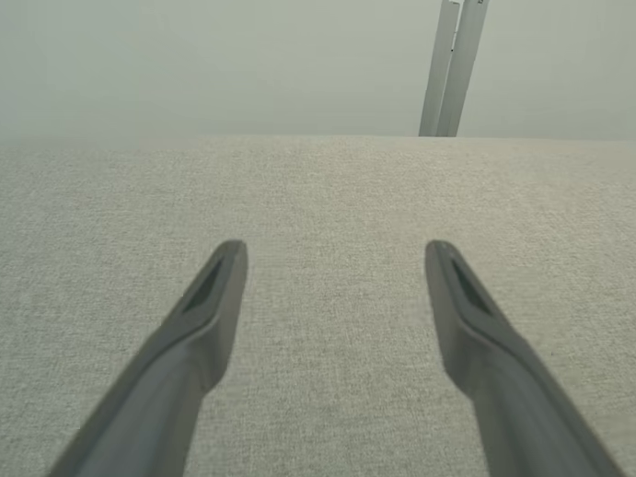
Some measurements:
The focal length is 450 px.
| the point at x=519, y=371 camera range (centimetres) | 7.1 |
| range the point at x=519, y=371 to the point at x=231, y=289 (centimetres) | 5.4 |
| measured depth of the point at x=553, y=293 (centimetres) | 26.9 |
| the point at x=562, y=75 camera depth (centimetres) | 76.5 |
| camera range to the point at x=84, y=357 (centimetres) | 21.8 |
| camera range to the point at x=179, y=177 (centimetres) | 36.6 |
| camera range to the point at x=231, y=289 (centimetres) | 9.1 |
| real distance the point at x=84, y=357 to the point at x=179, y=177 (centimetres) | 18.3 |
